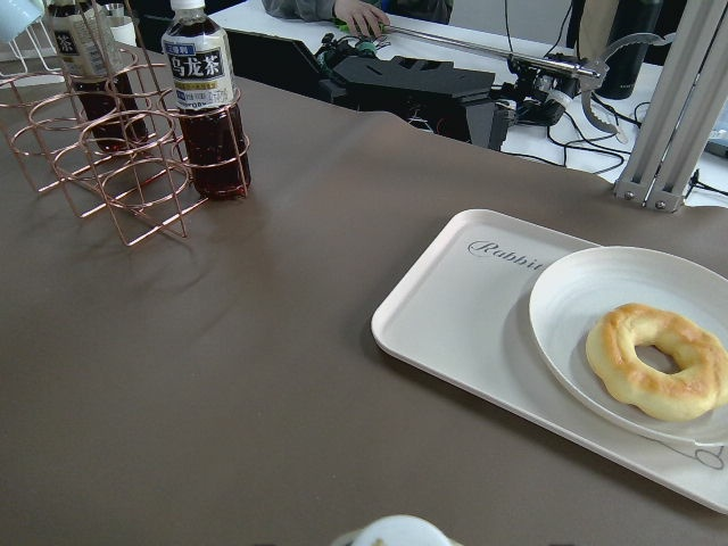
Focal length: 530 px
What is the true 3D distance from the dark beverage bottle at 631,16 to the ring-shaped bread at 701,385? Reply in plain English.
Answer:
The distance is about 0.794 metres.
